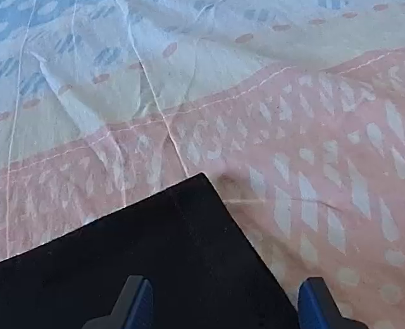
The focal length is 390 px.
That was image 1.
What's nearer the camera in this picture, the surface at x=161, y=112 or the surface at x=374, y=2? surface at x=161, y=112
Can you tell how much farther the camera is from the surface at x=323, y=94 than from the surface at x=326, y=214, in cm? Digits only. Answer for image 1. 5.9
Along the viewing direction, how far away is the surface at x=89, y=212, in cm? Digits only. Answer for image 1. 21.4
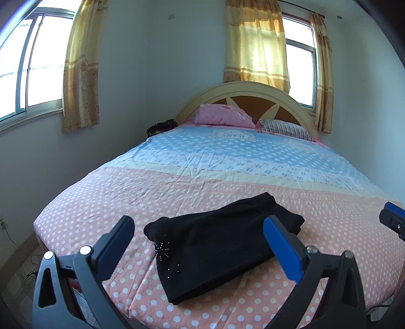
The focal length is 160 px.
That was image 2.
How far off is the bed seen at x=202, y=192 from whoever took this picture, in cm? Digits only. 43.4
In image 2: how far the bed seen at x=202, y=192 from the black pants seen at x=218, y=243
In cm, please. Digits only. 20.7
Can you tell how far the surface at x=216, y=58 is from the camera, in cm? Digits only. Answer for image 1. 29.0
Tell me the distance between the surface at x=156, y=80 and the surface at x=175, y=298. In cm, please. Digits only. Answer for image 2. 228.6
